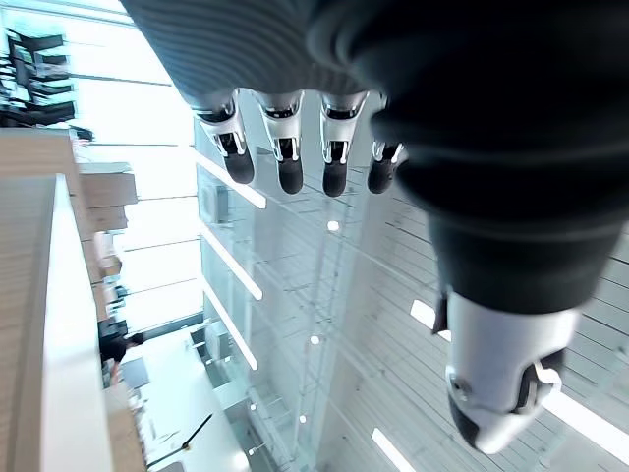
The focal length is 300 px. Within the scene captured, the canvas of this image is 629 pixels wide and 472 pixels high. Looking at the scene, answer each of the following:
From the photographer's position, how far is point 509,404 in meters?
0.118

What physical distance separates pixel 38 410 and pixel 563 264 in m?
0.317

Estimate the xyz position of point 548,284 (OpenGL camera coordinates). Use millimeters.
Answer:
(64, -11, -85)

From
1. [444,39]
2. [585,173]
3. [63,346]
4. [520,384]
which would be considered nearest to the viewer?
[444,39]

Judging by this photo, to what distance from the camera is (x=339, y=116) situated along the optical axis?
0.131 meters

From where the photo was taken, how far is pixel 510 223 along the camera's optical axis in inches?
2.89

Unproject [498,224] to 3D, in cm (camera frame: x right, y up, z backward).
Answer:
(4.3, 0.5, -7.3)

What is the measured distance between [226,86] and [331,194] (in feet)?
0.397

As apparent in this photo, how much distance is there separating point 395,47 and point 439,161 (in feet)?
0.068

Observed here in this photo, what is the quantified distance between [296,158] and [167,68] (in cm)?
9.4

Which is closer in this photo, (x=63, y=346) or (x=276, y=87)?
(x=276, y=87)

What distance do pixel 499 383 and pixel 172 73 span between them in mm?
147

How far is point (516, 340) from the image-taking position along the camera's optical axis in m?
0.104

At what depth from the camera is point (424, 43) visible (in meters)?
0.044

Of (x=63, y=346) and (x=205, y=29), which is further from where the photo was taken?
(x=63, y=346)

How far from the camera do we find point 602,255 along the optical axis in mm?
80

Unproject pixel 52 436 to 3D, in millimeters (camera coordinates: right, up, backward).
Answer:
(-205, -145, -222)

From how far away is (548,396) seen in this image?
0.121 m

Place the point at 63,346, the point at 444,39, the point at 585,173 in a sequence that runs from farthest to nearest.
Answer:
the point at 63,346
the point at 585,173
the point at 444,39

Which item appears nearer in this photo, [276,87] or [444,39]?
[444,39]

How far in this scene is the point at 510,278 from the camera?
0.087 metres

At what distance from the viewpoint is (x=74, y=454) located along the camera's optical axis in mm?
293

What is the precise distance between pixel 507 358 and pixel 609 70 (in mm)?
93
